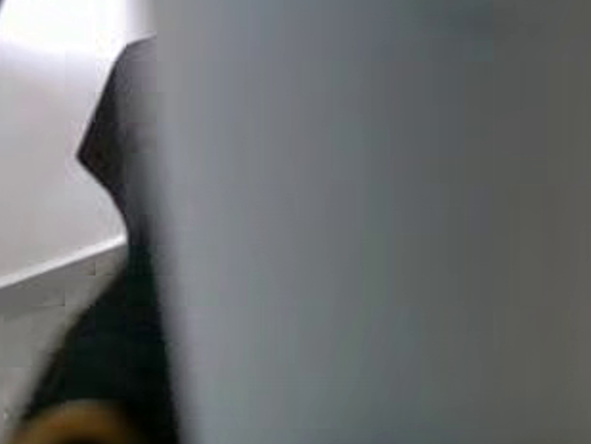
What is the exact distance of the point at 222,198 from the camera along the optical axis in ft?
0.204

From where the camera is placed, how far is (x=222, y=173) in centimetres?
6.1

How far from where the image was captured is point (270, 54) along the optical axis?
5.3 centimetres

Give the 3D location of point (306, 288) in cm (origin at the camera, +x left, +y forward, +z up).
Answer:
(-0.1, 6.1, -0.5)

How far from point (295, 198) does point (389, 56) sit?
0.014 m

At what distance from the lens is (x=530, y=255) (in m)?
0.055

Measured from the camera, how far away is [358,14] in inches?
1.92

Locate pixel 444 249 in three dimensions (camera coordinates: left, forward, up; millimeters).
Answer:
(-11, 56, -2)

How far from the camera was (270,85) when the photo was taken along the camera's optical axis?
54 millimetres

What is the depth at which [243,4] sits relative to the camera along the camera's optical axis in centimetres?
5.3

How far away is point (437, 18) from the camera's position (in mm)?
47

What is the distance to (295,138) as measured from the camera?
55mm

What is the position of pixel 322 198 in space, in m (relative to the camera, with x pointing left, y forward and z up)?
(-0.002, 0.057, 0.002)

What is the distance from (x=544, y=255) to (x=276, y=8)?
0.085ft
